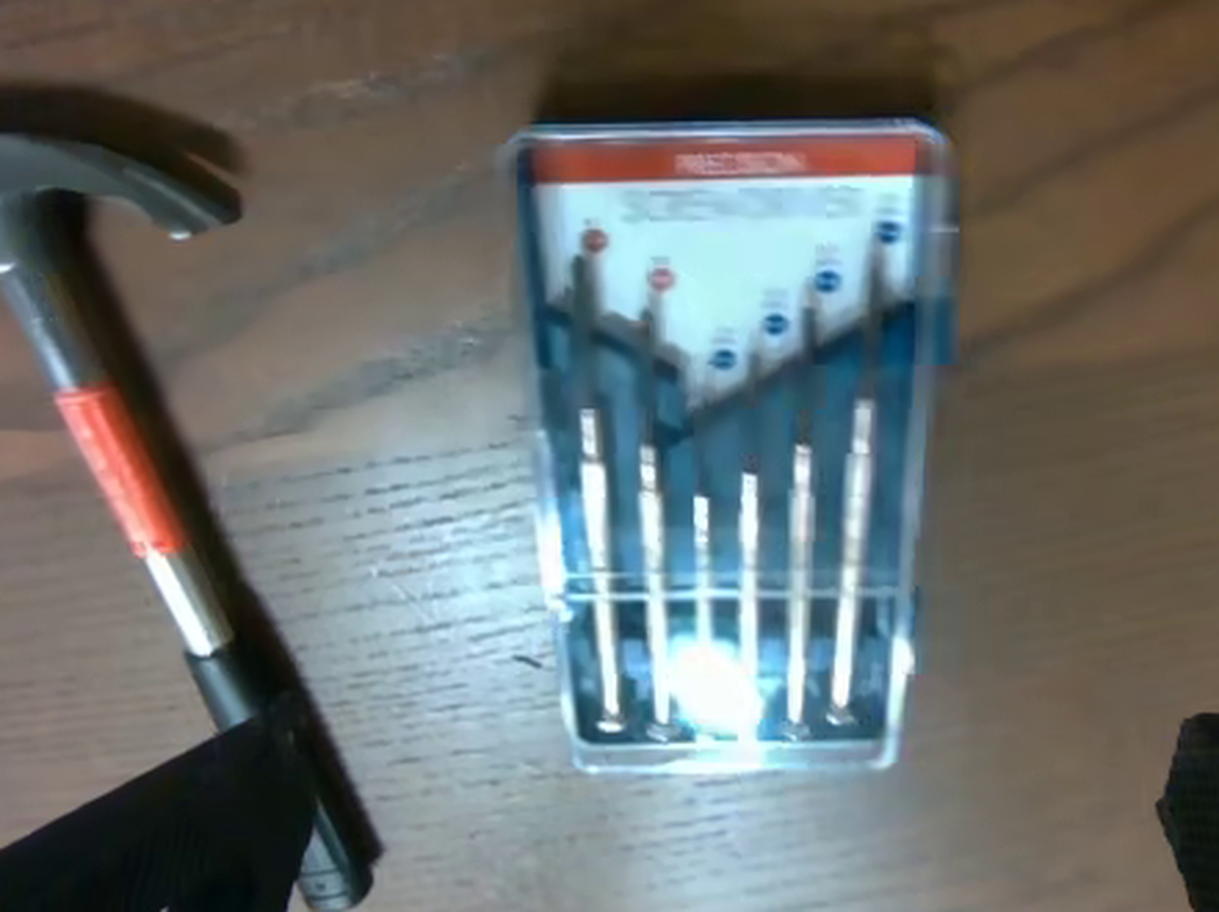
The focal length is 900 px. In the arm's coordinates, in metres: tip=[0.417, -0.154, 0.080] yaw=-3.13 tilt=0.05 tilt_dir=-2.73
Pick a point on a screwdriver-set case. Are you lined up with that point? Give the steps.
Screwdriver-set case: pixel (736, 440)
Going straight down, the gripper lands at: (712, 471)
Gap right in the image ≈ 0.004 m
Gap up in the image ≈ 0.006 m
Image right, in the arm's axes = (cos(yaw), sin(yaw)) = (cos(-3.13), sin(-3.13)) = (-1.000, -0.012)
Image up, in the arm's axes = (-sin(yaw), cos(yaw)) = (0.012, -1.000)
Move = gap right × image right + gap up × image up = 0.004 × (-1.000, -0.012) + 0.006 × (0.012, -1.000) = (-0.004, -0.006) m
Target = tip + move = (0.417, -0.154) + (-0.004, -0.006) = (0.413, -0.160) m
Length of the move = √((-0.004)² + (-0.006)²) = 0.007 m
Lined up (within 0.02 m)? 0.007 < 0.02, so yes
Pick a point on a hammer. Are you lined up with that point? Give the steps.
Hammer: pixel (131, 493)
Going straight down, the gripper lands at: (712, 471)
Gap right in the image ≈ -0.108 m
Gap up in the image ≈ -0.003 m
Image right, in the arm's axes = (cos(yaw), sin(yaw)) = (cos(-3.13), sin(-3.13)) = (-1.000, -0.012)
Image up, in the arm's axes = (-sin(yaw), cos(yaw)) = (0.012, -1.000)
Move = gap right × image right + gap up × image up = -0.108 × (-1.000, -0.012) + (-0.003) × (0.012, -1.000) = (0.108, 0.004) m
Target = tip + move = (0.417, -0.154) + (0.108, 0.004) = (0.525, -0.150) m
Length of the move = √(0.108² + 0.004²) = 0.108 m
Lined up (within 0.02 m)? 0.108 ≥ 0.02, so no
